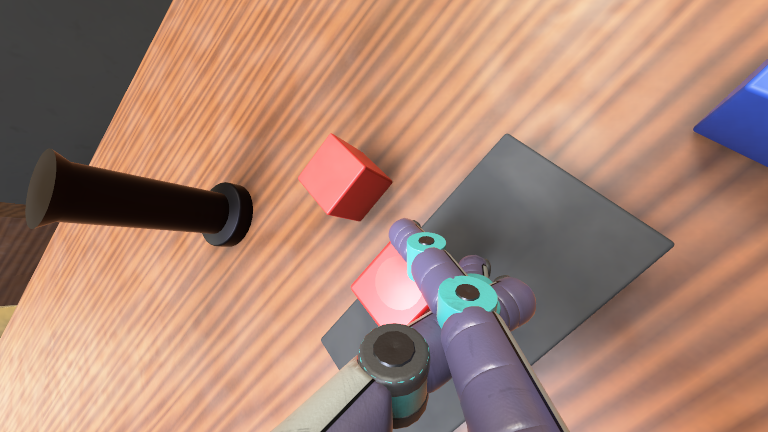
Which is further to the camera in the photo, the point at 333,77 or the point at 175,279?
the point at 175,279

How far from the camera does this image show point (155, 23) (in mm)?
1228

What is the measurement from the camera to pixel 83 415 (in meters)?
0.41

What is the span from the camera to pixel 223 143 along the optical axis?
34.1cm

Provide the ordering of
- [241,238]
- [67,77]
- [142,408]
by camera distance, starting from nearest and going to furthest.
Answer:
[241,238] < [142,408] < [67,77]

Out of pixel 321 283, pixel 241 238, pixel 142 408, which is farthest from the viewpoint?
pixel 142 408

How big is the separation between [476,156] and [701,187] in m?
0.11

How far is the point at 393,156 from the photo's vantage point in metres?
0.23

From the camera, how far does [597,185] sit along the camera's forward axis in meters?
0.16

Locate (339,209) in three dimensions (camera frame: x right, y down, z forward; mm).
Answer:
(-32, -5, 201)

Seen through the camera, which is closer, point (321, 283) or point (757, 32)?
point (757, 32)

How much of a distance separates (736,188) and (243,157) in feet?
1.25

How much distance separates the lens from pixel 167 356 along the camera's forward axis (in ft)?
1.11

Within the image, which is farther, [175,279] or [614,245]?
[175,279]

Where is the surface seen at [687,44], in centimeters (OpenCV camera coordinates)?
(16.4, -9.3, 15.3)

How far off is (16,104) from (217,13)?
1457 mm

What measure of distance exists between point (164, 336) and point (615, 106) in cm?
48.9

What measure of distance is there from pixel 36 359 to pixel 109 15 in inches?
51.43

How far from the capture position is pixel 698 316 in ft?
0.45

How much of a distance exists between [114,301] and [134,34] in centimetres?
137.7

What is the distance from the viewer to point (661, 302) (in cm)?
14.5

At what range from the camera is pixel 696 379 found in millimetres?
135

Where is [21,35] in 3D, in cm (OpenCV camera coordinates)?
(-131.9, -65.7, 102.8)
